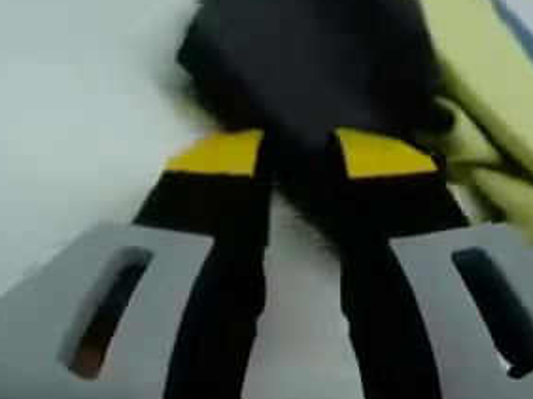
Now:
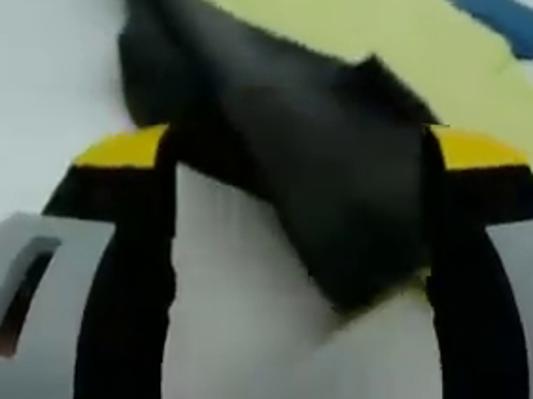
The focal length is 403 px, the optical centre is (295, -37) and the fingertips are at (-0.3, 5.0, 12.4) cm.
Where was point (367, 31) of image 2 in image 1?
[461, 48]
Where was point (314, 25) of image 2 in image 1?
[431, 25]
